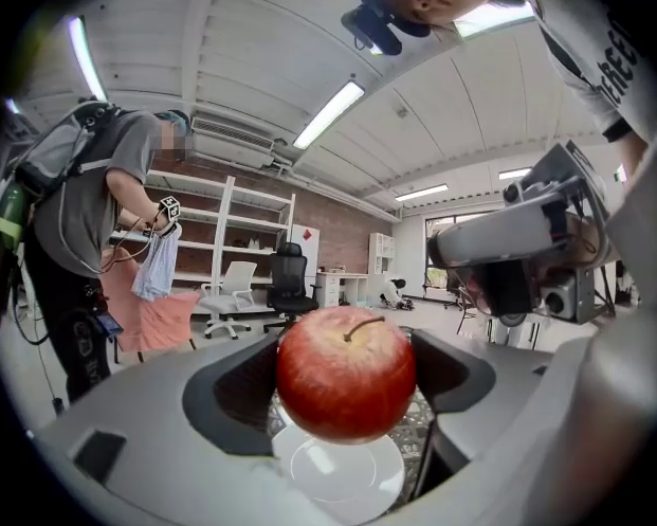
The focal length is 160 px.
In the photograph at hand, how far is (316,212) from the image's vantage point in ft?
10.153

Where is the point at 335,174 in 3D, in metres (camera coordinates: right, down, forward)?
(0.135, -1.748, 2.875)

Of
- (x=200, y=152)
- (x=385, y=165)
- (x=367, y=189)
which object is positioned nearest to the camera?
(x=200, y=152)

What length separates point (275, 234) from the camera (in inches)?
99.93

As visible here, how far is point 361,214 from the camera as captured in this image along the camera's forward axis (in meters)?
3.866

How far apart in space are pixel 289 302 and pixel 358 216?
2.940m

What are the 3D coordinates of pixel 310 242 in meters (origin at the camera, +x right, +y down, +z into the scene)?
(-0.277, -0.310, 2.432)

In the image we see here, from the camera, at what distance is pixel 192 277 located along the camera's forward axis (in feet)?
4.970

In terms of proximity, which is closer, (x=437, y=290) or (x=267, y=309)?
(x=267, y=309)

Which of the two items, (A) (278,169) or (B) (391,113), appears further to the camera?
(A) (278,169)

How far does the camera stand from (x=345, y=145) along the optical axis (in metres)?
2.036

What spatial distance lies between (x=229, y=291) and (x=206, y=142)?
2.006 metres

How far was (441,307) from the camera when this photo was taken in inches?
123.57

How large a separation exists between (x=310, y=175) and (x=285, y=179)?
665 millimetres

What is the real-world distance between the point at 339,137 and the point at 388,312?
3.010m

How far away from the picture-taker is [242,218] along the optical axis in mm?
1811

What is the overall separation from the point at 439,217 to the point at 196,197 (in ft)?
17.249

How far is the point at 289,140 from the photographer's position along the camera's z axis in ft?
6.422

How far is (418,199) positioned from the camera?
11.472ft

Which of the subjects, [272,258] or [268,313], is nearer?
[272,258]

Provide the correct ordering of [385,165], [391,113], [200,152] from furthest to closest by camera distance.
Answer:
[385,165]
[200,152]
[391,113]

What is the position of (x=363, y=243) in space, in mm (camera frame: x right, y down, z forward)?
(878, -479, 3926)

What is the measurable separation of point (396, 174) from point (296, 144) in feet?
6.271
